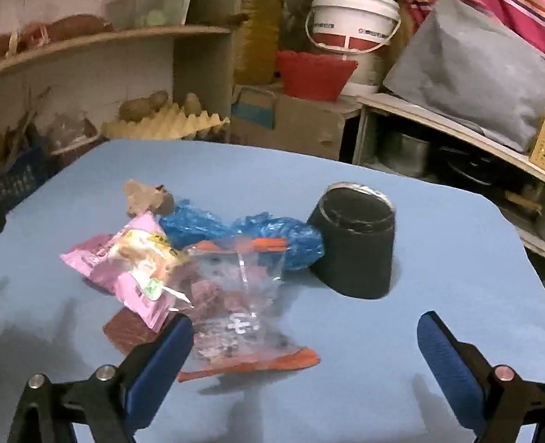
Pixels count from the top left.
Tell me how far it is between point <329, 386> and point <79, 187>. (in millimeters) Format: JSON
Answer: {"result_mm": 393}
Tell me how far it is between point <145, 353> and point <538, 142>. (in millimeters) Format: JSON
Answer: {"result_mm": 806}
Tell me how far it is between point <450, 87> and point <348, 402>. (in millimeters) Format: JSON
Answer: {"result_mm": 793}
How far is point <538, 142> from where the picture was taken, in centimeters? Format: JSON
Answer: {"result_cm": 43.7}
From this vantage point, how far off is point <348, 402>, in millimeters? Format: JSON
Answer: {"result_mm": 145}
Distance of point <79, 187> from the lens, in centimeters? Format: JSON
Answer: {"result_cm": 33.5}
